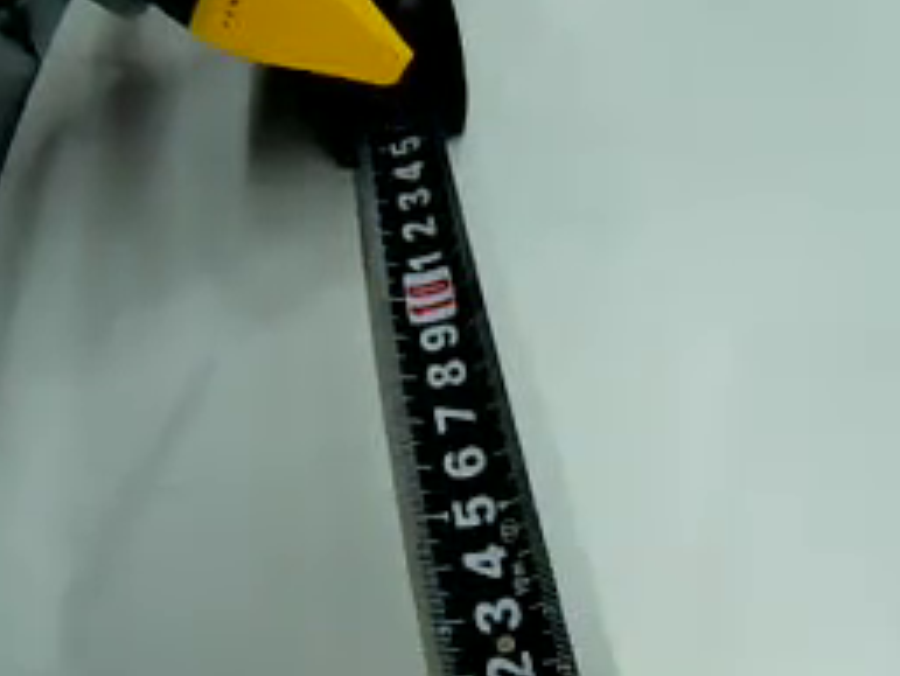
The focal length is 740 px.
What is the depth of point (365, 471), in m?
0.156
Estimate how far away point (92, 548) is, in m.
0.153
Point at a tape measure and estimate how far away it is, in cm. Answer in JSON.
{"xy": [502, 653], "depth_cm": 11.3}
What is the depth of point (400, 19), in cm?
16.0
